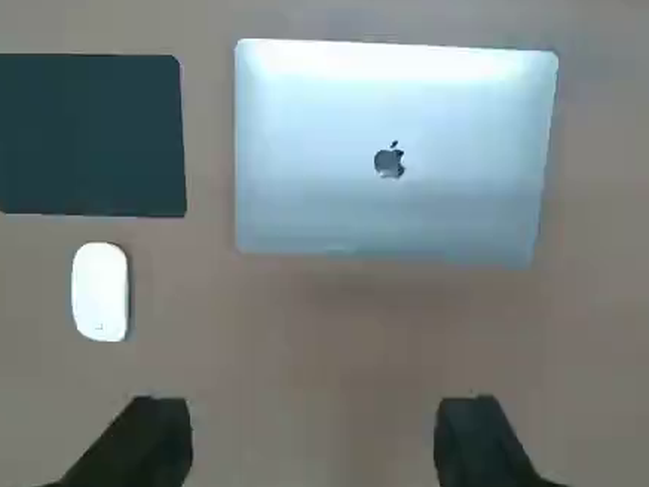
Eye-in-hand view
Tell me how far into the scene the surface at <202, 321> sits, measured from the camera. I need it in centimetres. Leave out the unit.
63.6
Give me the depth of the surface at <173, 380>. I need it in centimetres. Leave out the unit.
66.0
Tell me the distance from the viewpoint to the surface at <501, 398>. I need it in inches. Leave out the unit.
24.6
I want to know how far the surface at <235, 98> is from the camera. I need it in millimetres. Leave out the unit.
566
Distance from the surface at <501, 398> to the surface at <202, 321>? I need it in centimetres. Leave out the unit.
33.8
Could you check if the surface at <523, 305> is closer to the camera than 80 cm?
yes
